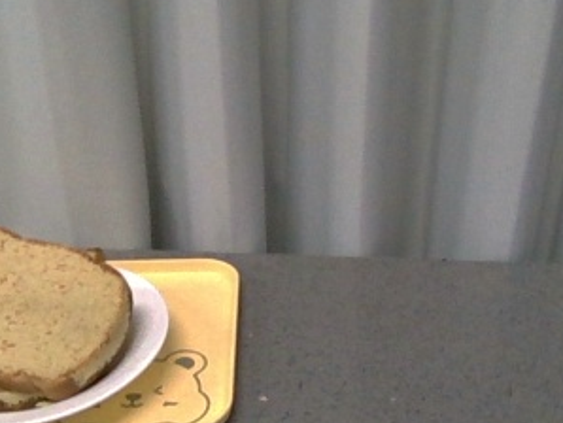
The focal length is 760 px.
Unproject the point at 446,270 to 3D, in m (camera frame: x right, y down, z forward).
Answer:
(0.152, 0.055, 0.688)

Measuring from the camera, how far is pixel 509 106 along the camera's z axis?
0.657 meters

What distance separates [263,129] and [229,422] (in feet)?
0.974

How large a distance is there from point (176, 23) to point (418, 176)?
0.852ft

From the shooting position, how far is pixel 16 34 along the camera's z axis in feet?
2.107

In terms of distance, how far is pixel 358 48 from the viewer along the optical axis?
0.644m

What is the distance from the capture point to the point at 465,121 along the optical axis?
68.0cm

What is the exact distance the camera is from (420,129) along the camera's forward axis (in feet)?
2.289

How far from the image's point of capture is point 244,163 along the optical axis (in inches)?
27.34

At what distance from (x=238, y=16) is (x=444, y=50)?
0.591ft

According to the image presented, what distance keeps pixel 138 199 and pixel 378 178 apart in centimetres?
22.7

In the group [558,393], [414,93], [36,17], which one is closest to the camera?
[558,393]

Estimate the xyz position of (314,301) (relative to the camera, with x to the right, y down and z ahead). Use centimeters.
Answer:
(2.8, 7.8, 64.2)

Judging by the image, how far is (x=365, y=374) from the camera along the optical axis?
547 mm

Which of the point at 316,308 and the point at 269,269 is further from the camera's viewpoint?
the point at 269,269

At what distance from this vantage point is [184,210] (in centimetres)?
72.7

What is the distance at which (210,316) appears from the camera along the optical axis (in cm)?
61.9

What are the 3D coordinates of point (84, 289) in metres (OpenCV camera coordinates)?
(-0.135, 0.054, 0.516)

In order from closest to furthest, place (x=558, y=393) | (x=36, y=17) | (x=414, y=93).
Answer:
(x=558, y=393) < (x=36, y=17) < (x=414, y=93)

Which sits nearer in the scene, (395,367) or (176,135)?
(395,367)

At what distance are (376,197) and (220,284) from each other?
168mm

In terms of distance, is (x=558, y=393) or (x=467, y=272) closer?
(x=558, y=393)

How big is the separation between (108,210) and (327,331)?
25.0 cm
